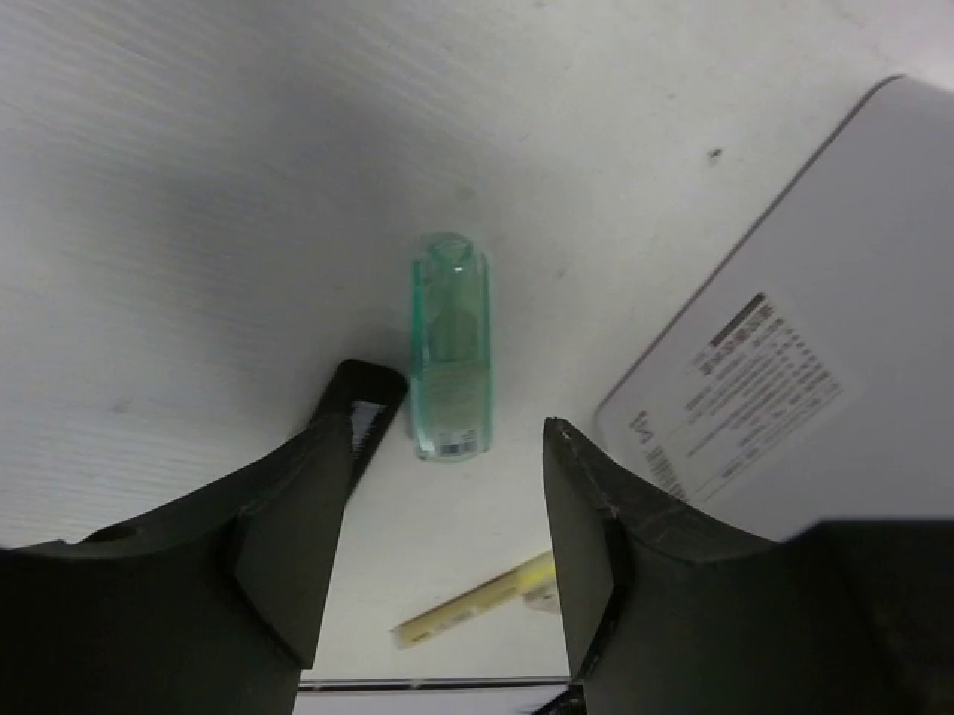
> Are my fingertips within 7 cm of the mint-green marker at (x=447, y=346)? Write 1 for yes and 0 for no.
1
